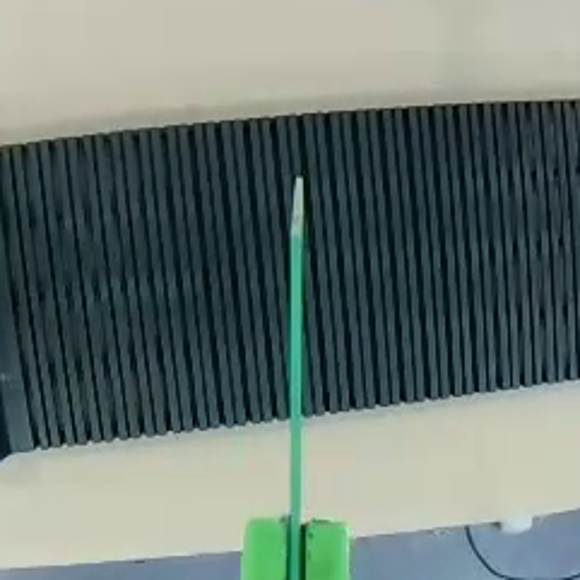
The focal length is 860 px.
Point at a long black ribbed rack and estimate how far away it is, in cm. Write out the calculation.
Position in the image: (501, 244)
Edges: (298, 117), (331, 411)
Apparent size = √((331 − 298)² + (411 − 117)²) = 296 px
Real size ≈ 17.4 cm
Depth = focal length × real size / apparent size = 860 × 17.4 / 296 = 50.6 cm
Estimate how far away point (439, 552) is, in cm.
153.3
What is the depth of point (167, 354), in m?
0.49
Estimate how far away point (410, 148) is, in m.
0.49
